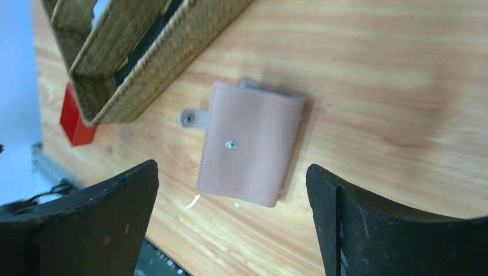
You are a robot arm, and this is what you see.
Current distance from fingertips to the red block? A rough figure will do. 395 millimeters
Please say distance from gripper finger tip until the wicker tray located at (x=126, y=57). A rough figure will do. 292 millimeters
gripper axis vs the card holder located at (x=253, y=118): inside 40 millimeters? Answer yes or no. Yes
I need the approach-axis distance from the fingertips to the card holder. A rough figure will do. 63 millimeters
Hey, is the metal snap stud located at (x=231, y=145) within 50 millimeters of your fingertips right now? Answer yes or no. No
